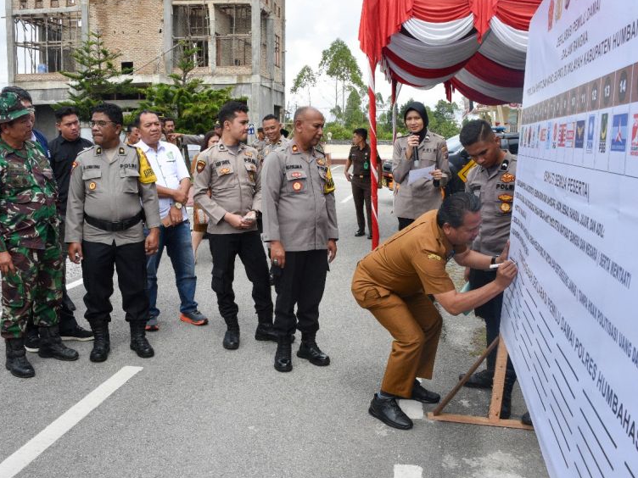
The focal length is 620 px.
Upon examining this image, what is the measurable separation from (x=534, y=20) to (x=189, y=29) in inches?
1717

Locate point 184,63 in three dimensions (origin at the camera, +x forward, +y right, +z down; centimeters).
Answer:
(3186, -689, -898)

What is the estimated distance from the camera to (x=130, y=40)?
4359 centimetres

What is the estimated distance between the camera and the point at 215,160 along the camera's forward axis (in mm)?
5037

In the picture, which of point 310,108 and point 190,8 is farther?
point 190,8

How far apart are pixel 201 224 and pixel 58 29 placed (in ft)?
154

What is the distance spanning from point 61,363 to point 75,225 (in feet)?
3.49

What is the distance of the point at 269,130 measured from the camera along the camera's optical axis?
7.72 metres

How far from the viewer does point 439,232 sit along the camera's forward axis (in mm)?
3343

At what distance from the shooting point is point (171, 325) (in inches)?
223

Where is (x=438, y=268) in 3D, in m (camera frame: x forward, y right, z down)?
(3.27, 0.63, 0.15)

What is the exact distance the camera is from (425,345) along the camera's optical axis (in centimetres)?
393

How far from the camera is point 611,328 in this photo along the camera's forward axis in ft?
4.86

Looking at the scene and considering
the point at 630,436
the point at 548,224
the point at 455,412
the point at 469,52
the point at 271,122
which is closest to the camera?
the point at 630,436

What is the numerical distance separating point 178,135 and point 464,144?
507 centimetres

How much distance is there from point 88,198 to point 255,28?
39031 millimetres

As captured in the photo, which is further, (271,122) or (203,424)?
(271,122)

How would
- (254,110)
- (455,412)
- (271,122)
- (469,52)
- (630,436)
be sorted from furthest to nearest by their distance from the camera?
(254,110), (469,52), (271,122), (455,412), (630,436)

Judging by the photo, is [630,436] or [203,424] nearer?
[630,436]

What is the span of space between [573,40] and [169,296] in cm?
534

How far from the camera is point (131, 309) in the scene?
193 inches

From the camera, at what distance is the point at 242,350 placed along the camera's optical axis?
5.05 metres

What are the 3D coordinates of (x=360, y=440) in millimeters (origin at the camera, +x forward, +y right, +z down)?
(3540, 234, 1146)
